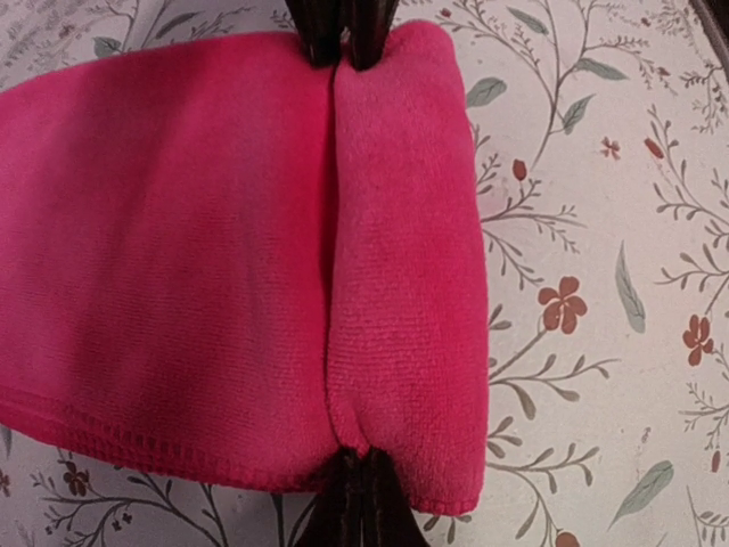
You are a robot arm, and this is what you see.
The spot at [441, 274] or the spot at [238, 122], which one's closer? spot at [441, 274]
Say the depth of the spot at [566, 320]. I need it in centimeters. 10.9
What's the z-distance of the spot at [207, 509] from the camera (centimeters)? 9.7
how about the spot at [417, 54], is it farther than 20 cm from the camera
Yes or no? No
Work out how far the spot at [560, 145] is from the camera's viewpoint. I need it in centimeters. 12.7
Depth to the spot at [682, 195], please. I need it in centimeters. 12.0
